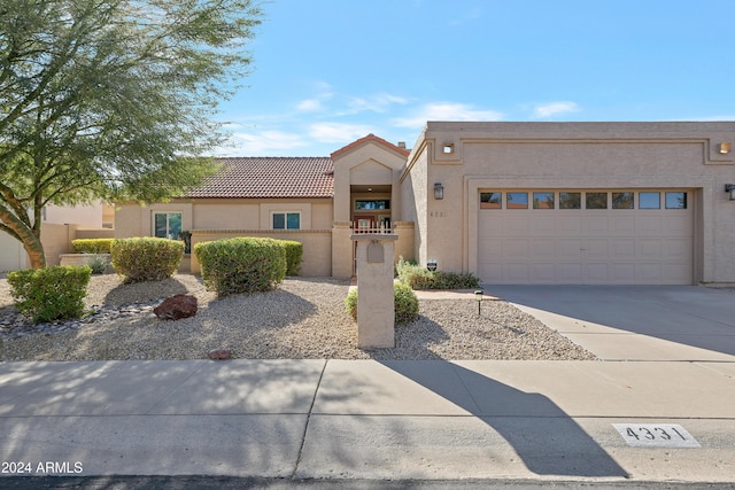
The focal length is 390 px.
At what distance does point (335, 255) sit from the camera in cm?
1459

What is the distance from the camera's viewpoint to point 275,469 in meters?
3.08

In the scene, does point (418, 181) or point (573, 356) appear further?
point (418, 181)

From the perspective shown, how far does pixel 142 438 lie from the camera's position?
353cm

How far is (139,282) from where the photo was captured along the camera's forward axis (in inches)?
458

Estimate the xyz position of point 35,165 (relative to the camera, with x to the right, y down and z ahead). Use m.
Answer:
(-7.26, -1.73, 8.55)

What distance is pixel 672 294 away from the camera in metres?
10.3

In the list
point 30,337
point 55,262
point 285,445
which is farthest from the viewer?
point 55,262

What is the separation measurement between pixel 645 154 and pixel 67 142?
1484cm

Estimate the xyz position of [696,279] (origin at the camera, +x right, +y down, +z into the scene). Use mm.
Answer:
(9753, 1021, 11609)

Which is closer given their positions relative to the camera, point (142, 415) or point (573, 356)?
point (142, 415)

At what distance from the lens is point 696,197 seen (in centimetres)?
1159

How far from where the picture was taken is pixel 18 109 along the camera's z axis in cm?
772

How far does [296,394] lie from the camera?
14.4 ft

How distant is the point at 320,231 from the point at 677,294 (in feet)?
36.3

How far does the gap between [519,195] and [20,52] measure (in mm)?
12061

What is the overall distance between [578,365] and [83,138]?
407 inches

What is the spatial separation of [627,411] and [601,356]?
1853mm

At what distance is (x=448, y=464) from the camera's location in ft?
10.3

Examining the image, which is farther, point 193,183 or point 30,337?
point 193,183

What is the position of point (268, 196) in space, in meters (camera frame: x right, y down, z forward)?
(-4.70, -2.28, 18.52)

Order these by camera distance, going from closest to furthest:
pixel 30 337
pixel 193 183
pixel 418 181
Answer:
pixel 30 337 → pixel 193 183 → pixel 418 181

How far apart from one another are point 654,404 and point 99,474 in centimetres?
524
